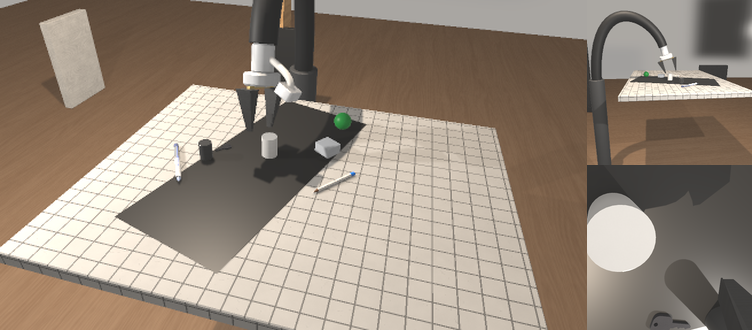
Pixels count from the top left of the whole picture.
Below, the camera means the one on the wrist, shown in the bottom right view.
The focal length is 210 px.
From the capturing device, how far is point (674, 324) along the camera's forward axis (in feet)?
0.635

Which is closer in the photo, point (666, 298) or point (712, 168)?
point (712, 168)

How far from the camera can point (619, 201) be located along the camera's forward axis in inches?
4.24

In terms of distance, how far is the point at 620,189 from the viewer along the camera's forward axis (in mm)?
141

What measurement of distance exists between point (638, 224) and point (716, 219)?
87mm

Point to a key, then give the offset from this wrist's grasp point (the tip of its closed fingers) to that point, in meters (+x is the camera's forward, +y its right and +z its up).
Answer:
(666, 323), offset (0.090, 0.008, -0.049)

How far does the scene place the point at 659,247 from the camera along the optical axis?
0.165 m

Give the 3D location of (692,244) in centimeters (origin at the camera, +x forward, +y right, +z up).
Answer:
(17.3, 1.9, 0.3)

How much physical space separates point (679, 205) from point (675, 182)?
17 mm

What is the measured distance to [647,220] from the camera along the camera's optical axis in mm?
104

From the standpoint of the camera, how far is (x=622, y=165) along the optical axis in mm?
136

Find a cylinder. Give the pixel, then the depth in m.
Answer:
(618, 233), 0.102 m

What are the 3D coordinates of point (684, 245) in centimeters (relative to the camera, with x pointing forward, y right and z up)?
(17.1, 1.2, 0.2)

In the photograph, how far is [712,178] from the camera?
15.8 centimetres

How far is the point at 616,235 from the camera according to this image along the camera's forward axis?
102 mm

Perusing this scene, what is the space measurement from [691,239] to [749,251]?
0.062 metres
